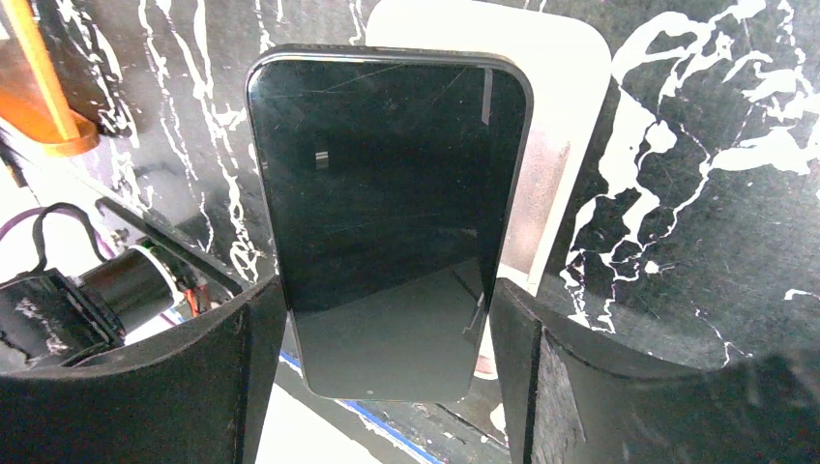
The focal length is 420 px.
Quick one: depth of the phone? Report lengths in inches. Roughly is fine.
4 in
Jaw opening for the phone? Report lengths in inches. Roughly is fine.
3 in
